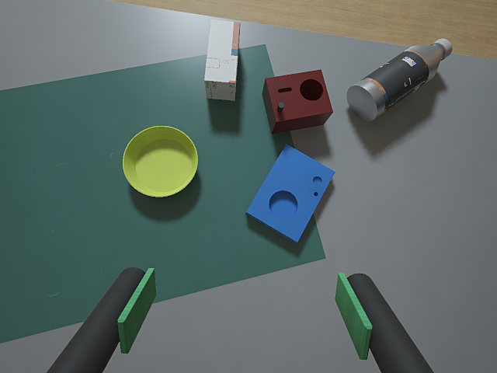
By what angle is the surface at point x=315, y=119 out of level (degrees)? 90
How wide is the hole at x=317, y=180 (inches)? 0.5
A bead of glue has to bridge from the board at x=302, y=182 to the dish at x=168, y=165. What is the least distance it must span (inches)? 3.4
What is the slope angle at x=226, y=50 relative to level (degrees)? 0
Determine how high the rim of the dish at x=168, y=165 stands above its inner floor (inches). 0.9
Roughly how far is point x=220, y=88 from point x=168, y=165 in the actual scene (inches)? 5.2
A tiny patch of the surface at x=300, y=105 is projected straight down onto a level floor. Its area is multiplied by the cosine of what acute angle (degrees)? 0
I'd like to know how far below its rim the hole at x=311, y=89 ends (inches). 1.4
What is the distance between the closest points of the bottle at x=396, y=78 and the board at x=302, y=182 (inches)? 3.8
